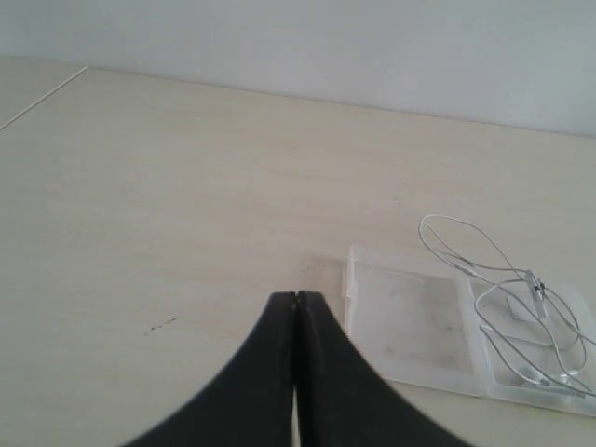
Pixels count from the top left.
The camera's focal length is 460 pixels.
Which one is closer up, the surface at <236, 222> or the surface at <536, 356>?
the surface at <536, 356>

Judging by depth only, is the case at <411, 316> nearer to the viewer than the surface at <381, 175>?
yes

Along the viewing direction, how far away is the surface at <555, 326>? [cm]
36.2 cm

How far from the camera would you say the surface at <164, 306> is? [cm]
34.1 cm

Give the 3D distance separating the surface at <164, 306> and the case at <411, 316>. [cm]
18.8 cm

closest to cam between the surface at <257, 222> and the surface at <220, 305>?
the surface at <220, 305>

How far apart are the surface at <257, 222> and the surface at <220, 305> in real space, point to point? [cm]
10.6 cm

